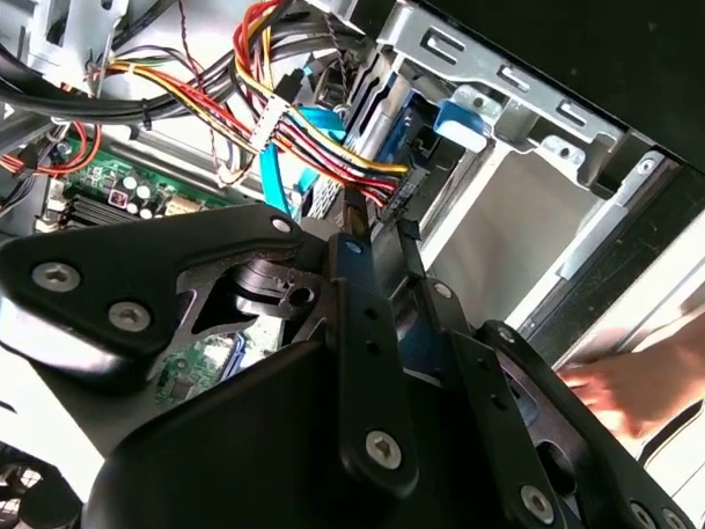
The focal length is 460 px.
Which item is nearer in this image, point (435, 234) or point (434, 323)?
point (434, 323)

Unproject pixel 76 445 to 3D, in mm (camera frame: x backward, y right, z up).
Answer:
(-63, -38, -25)

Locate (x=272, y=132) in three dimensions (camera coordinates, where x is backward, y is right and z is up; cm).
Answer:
(-14.5, -2.6, 4.2)

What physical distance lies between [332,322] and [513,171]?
205mm

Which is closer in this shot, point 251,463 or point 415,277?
point 251,463

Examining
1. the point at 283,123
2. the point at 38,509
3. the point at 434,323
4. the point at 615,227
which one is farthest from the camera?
the point at 38,509

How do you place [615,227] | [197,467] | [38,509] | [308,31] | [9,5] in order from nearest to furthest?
[197,467] < [615,227] < [308,31] < [9,5] < [38,509]

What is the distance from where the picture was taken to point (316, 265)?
117mm

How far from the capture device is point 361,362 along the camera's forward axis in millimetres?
80

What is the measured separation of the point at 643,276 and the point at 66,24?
27.4cm

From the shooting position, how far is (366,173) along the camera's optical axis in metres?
0.153

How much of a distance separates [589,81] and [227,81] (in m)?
0.170

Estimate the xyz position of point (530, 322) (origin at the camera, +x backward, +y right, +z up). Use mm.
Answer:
(-181, 70, -23)

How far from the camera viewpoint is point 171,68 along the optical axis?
26.8 centimetres

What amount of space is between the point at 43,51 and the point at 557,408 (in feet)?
0.871

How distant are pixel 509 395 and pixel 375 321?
30mm

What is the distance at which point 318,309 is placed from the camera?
10.2 cm

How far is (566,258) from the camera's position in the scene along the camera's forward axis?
6.66 inches

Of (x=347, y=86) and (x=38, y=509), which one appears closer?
(x=347, y=86)

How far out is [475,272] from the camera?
0.265 m

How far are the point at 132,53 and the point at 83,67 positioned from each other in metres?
0.046

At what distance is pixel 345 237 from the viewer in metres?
0.124

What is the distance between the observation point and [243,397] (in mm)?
72
